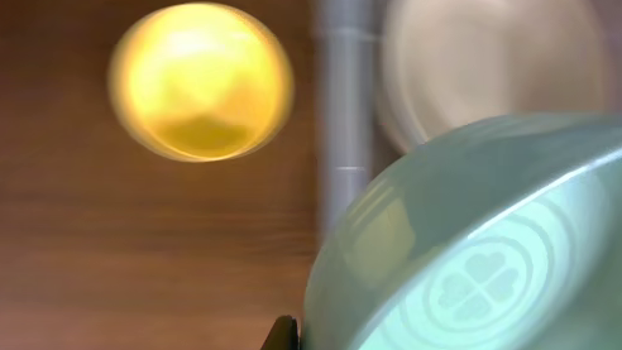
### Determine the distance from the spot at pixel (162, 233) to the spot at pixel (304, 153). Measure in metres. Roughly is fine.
~0.14m

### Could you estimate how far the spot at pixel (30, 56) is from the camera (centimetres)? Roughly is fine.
Estimated at 32cm.

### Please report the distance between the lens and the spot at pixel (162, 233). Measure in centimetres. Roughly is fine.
It's 33cm away.

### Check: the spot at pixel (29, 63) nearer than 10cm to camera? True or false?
false

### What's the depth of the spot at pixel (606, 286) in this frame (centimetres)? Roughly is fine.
Somewhere near 13cm.

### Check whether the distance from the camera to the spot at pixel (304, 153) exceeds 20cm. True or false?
true

